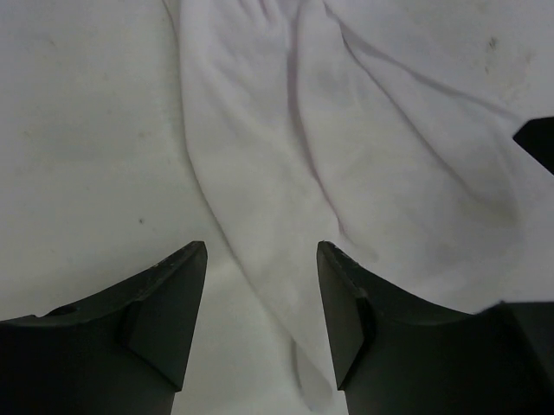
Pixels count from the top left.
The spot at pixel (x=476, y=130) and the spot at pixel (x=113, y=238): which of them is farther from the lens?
The spot at pixel (x=476, y=130) is further away.

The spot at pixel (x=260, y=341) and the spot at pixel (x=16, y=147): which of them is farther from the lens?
The spot at pixel (x=260, y=341) is further away.

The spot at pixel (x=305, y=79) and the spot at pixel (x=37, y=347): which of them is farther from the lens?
The spot at pixel (x=305, y=79) is further away.

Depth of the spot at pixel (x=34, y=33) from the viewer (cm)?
Somewhere near 17.5cm.

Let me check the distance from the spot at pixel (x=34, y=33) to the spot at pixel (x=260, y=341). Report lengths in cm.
Somewhere around 21.8cm.

